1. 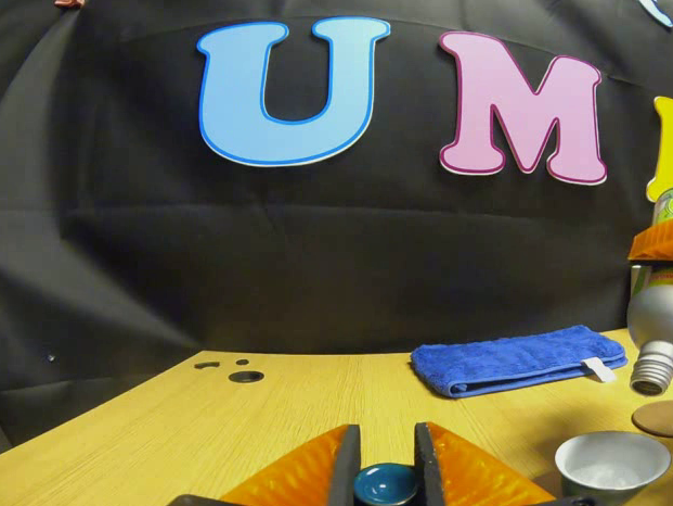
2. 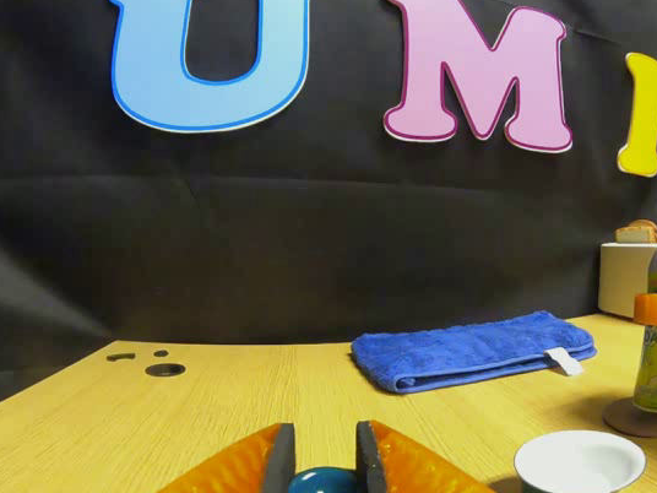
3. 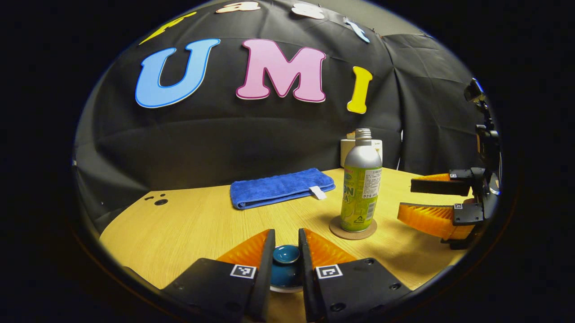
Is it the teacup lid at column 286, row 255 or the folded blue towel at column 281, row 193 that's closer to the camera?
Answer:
the teacup lid
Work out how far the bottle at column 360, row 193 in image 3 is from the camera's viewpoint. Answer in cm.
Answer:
about 19.2 centimetres
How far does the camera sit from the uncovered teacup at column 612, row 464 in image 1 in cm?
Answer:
about 13.3 centimetres
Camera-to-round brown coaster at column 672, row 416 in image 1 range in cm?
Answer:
about 18.9 centimetres
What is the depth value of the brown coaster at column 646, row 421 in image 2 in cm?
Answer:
about 22.9 centimetres
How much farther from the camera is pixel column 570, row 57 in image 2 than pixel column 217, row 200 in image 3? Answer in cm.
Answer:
16.7 centimetres
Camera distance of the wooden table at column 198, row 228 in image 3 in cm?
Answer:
about 24.2 centimetres
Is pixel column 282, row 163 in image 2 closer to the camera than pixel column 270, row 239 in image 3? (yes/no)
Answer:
no
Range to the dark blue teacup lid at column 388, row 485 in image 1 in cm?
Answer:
about 9.5 centimetres
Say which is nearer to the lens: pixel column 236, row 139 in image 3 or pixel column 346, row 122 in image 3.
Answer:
pixel column 236, row 139 in image 3
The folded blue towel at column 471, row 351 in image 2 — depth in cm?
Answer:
about 50.2 centimetres
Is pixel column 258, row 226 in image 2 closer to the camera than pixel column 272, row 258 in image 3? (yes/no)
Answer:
no
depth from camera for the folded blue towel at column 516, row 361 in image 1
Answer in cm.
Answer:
about 45.7 centimetres
